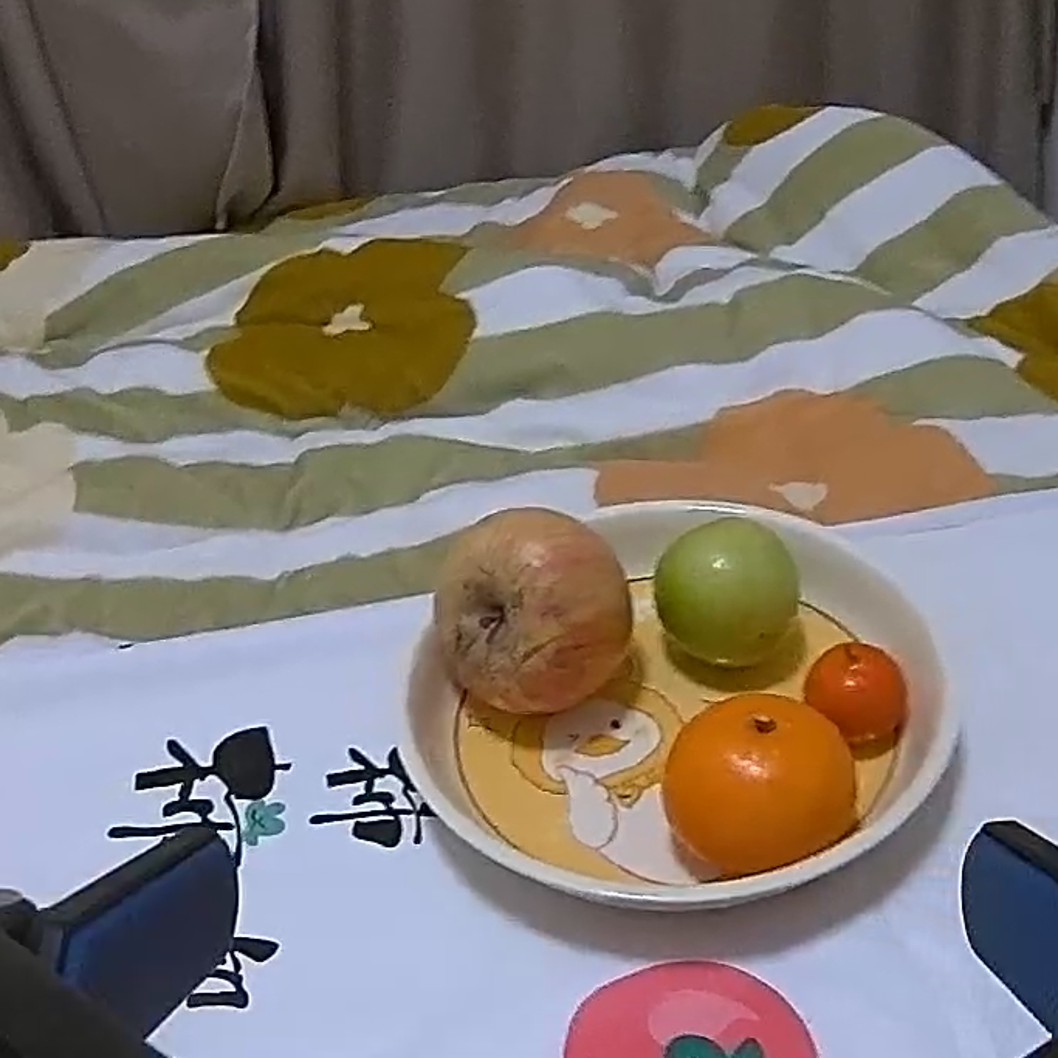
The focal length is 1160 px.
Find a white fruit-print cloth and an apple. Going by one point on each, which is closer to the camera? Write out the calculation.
White fruit-print cloth: pixel (1007, 618), depth ≈ 47.1 cm
Apple: pixel (533, 611), depth ≈ 39.3 cm
Comparison: 39.3 < 47.1
Closer: apple
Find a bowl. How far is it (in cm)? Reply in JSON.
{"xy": [936, 741], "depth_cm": 37.4}
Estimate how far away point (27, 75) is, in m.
1.16
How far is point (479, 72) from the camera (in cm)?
134.7
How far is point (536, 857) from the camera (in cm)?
38.0
